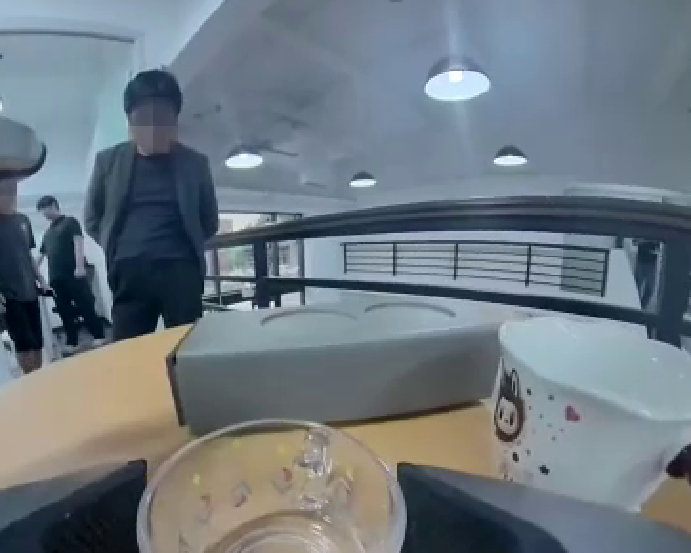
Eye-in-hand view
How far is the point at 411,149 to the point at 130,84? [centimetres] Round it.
538cm or so.
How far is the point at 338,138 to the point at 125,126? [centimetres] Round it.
441cm or so.
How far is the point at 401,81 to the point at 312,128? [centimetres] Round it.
171cm or so.
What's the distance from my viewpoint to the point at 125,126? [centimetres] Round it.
About 132cm from the camera.
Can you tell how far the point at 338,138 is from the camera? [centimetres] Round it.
About 527cm from the camera.
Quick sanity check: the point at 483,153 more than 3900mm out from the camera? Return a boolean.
True
